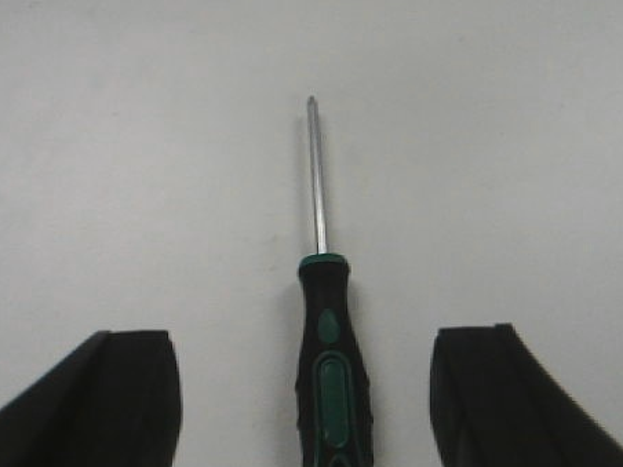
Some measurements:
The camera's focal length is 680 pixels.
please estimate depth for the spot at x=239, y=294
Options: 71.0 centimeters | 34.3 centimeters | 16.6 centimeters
34.3 centimeters
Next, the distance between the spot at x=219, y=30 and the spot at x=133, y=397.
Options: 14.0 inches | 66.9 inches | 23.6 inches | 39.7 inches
14.0 inches
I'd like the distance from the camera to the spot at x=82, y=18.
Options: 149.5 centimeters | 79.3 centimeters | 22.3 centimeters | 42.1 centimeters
42.1 centimeters
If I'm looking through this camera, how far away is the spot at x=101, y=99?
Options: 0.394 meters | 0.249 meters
0.394 meters
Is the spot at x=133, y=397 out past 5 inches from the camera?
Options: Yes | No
No
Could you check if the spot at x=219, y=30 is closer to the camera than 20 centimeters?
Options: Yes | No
No
